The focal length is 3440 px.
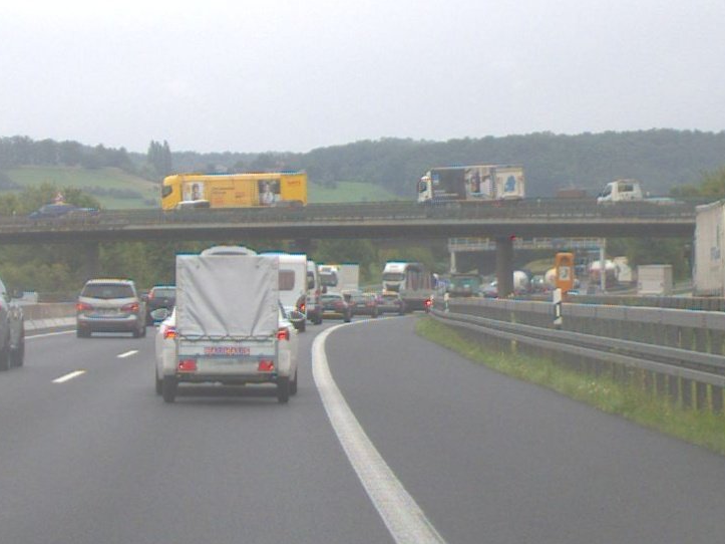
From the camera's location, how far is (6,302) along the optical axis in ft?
180

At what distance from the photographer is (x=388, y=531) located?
67.9 ft

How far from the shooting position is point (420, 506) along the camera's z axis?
23.0m

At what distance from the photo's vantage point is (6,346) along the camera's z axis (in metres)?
55.0

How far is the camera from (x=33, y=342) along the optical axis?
55.2 m
